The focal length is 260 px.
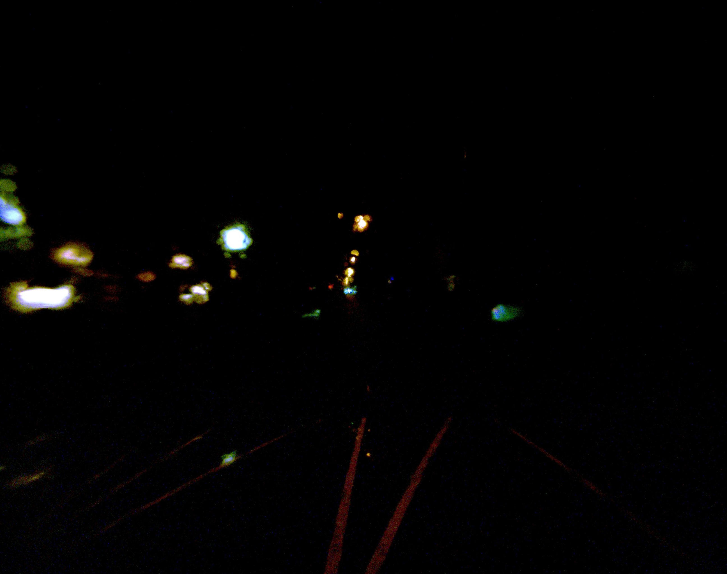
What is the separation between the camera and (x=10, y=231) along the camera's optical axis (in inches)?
258

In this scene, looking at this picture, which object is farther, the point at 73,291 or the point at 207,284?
the point at 207,284

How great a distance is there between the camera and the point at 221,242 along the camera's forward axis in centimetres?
1033

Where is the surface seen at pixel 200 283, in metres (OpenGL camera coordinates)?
(-6.17, 0.24, -9.55)

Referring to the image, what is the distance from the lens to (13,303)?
660 cm

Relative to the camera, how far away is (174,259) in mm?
8877

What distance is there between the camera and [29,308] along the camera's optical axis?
6699mm

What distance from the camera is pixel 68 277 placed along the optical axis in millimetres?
7243

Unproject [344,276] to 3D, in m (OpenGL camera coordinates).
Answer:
(-4.76, 3.08, -57.94)

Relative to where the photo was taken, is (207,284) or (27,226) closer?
(27,226)

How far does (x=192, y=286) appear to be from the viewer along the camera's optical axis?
30.8 feet

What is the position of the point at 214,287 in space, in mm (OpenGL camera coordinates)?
(-5942, 108, -10077)

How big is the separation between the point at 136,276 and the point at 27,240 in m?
2.40

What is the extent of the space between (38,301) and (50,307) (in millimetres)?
264

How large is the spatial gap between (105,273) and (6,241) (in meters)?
1.98

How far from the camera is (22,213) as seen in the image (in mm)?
6661

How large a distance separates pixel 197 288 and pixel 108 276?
7.91 feet

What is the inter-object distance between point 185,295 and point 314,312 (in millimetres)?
6292

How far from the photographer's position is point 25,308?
21.8 ft

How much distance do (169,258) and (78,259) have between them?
213 centimetres
